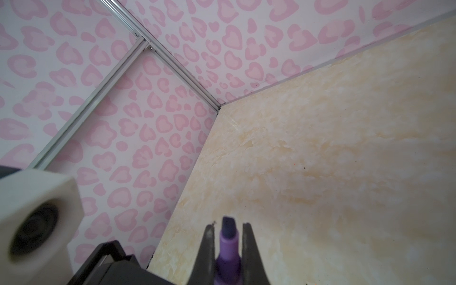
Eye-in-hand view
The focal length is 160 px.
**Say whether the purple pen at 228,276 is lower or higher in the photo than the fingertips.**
Lower.

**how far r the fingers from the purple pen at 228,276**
25 mm.

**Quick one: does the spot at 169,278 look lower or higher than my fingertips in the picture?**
Lower.

